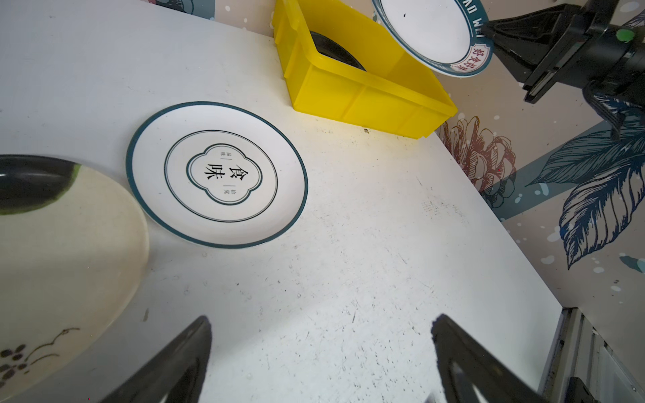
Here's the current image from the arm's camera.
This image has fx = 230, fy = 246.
> Need to move the gripper away from the yellow plastic bin seen at <393, 98> — which way sideways should it go?
left
> Would you say the yellow plastic bin seen at <393, 98> is closer to the viewer than the lettered plate seen at <216, 168>, or farther from the viewer?
farther
> Could you check if the lettered plate seen at <216, 168> is to the left or right of the yellow plastic bin seen at <393, 98> in this image?
left
> Relative to the lettered plate seen at <216, 168>, is the yellow plastic bin seen at <393, 98> up or down in the image?
up
